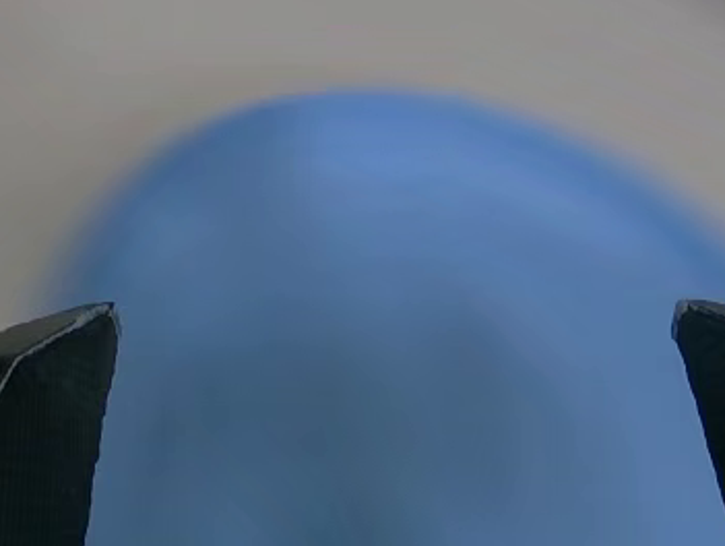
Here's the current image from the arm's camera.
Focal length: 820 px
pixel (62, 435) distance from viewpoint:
83 mm
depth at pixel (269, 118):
207 mm
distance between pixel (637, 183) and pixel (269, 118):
112 mm
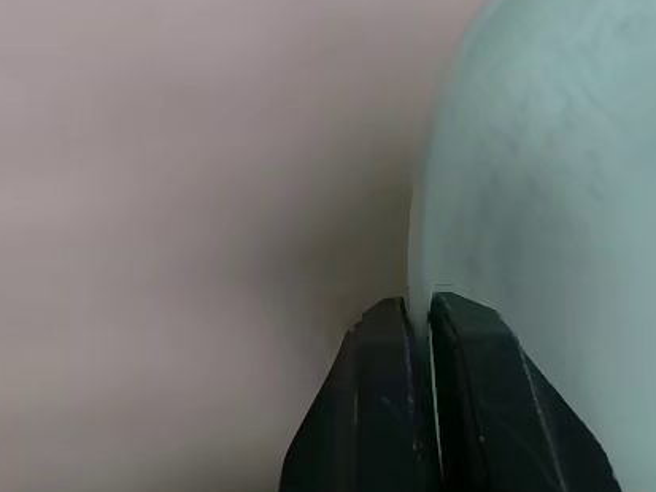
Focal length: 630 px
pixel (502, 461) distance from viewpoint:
63 mm
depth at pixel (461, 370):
73 mm
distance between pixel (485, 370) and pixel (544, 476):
14 mm
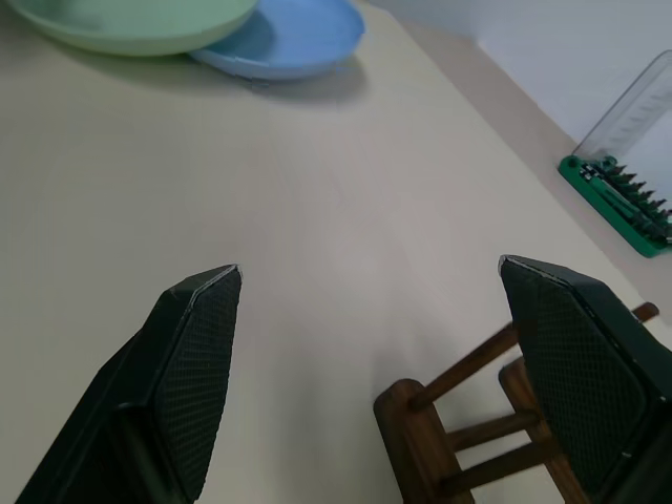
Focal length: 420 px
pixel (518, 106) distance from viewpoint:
594 mm
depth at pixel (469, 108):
505 mm
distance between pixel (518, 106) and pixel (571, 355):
612 mm
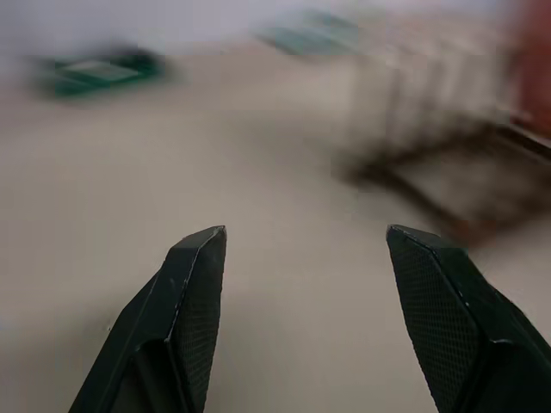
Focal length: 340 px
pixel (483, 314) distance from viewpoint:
61 mm
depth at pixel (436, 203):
251 mm
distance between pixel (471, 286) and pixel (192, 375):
57 mm
